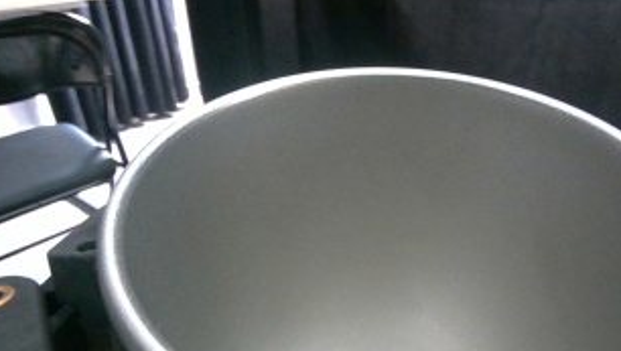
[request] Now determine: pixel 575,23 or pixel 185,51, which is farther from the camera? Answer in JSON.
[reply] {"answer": "pixel 185,51"}
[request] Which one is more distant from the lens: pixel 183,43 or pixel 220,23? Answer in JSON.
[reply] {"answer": "pixel 183,43"}
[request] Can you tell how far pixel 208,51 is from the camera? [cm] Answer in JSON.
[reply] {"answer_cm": 137}
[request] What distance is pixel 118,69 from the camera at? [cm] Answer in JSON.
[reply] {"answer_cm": 208}
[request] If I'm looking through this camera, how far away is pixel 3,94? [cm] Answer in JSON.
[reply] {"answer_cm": 85}
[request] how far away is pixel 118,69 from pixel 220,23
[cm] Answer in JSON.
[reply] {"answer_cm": 97}
